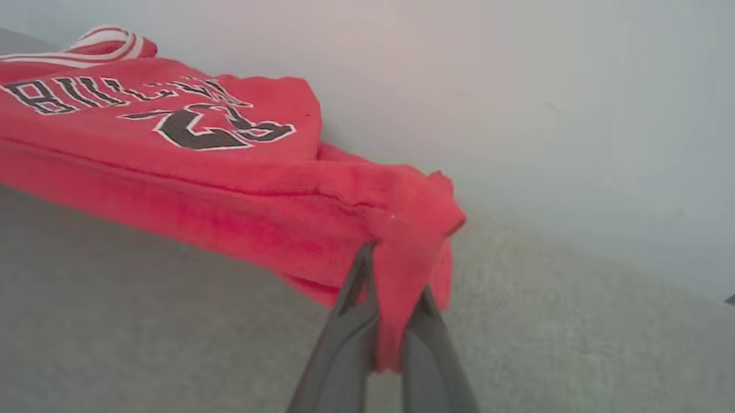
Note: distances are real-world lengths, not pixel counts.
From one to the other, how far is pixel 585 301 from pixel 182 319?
230 millimetres

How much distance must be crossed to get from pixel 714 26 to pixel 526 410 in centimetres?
27.6

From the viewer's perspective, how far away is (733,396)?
0.699ft

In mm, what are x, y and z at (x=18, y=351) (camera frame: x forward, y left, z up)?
(189, 163, -68)

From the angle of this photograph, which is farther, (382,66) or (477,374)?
(382,66)

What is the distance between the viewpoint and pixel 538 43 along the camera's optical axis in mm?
300

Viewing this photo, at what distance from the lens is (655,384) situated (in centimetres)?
21.3

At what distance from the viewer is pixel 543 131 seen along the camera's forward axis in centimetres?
34.7

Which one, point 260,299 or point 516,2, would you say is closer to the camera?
point 260,299

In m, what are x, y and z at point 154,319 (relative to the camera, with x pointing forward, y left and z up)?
(0.205, 0.106, -0.056)

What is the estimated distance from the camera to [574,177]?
0.366 m

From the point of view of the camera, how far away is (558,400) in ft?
0.658

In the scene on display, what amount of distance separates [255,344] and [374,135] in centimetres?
26.8

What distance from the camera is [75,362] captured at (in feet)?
0.619

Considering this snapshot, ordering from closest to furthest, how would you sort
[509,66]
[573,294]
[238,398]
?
[238,398], [573,294], [509,66]

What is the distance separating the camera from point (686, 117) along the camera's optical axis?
295 mm

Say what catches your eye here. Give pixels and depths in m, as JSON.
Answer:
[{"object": "pale wall", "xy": [592, 55], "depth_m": 0.291}]

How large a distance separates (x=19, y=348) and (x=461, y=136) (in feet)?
1.132
